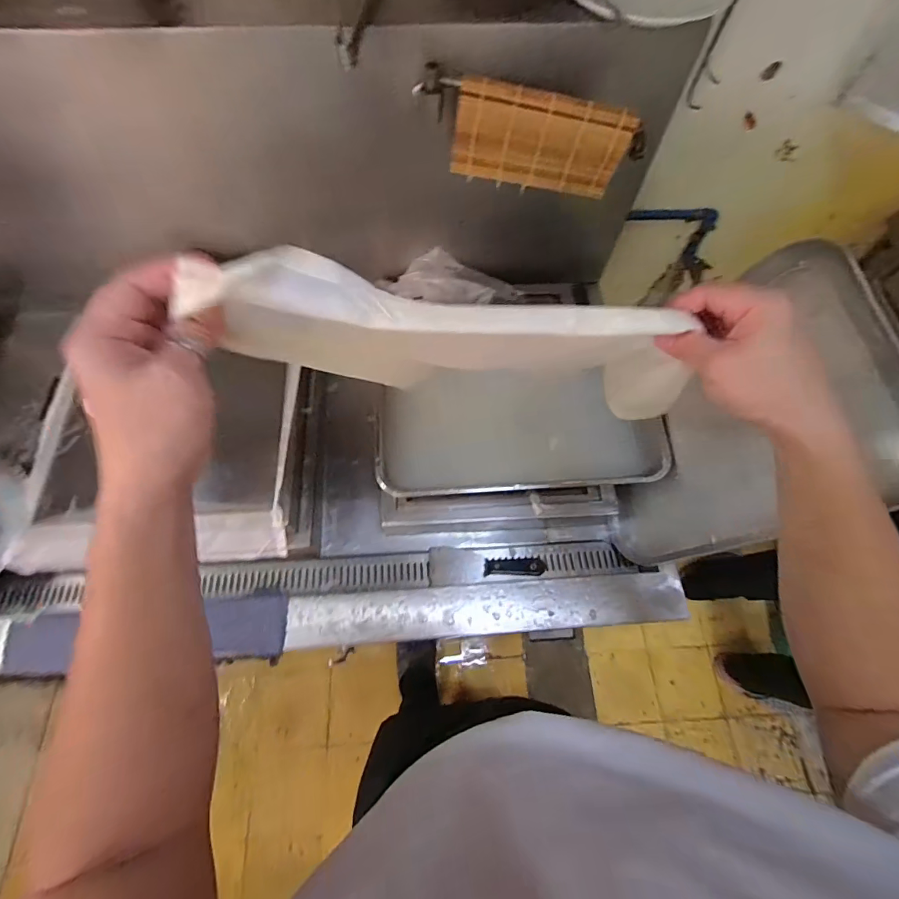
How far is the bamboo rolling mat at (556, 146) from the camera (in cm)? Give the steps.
Edges: (455, 114), (632, 147)
Real span ≈ 26.3 cm
Apparent span = sqrt((632 - 455)^2 + (147 - 114)^2) = 180 px
Focal length ≈ 440 px
Distance from the camera = focal length * real span / apparent span = 440 * 26.3 / 180 = 64.3 cm
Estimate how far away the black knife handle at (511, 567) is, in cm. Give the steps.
Edges: (484, 567), (547, 566)
Real span ≈ 11.5 cm
Apparent span = sqrt((547 - 484)^2 + (567 - 566)^2) = 63 px
Distance from the camera = focal length * real span / apparent span = 440 * 11.5 / 63 = 80.3 cm
